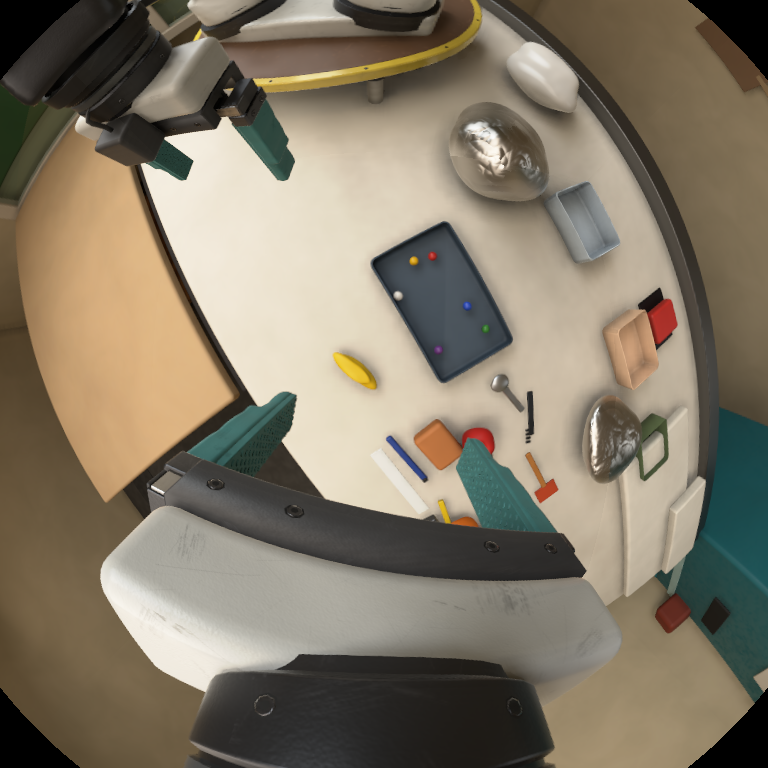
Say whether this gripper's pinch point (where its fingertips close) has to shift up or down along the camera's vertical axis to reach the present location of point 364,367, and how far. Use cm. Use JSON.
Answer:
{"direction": "up", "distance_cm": 5.7}

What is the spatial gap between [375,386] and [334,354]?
0.08m

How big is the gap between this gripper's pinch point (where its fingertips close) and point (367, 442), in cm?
32.0

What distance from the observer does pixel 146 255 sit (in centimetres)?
48.6

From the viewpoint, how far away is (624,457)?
41.3 cm

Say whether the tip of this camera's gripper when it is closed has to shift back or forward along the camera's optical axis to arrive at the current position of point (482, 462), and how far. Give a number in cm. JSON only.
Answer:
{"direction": "back", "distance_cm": 3.1}

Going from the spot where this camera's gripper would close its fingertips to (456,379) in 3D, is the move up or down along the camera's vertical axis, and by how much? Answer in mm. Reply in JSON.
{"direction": "up", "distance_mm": 39}

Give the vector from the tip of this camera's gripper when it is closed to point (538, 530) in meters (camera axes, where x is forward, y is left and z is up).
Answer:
(-0.091, -0.061, -0.024)

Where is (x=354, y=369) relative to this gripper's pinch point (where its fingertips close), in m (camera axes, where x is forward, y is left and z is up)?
(0.261, 0.042, 0.053)

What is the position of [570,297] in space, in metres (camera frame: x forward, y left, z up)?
(0.440, -0.334, 0.155)

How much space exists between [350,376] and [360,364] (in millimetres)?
24

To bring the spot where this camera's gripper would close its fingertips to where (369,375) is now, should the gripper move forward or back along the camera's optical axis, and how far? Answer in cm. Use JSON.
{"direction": "forward", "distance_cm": 27.0}

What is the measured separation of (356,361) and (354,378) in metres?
0.03

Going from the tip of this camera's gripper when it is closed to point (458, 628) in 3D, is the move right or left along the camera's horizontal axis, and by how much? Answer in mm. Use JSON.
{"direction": "right", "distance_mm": 16}

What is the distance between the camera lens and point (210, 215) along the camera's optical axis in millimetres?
405

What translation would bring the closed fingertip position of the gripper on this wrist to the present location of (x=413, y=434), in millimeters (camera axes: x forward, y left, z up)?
(309, -53, -54)

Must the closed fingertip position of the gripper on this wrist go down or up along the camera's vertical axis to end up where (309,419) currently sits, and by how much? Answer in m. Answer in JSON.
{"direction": "down", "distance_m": 0.028}

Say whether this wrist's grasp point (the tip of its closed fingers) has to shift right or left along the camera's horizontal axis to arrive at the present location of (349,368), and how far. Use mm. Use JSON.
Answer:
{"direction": "left", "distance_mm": 49}

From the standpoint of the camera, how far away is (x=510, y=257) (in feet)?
1.40

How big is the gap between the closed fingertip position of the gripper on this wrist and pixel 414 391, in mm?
298
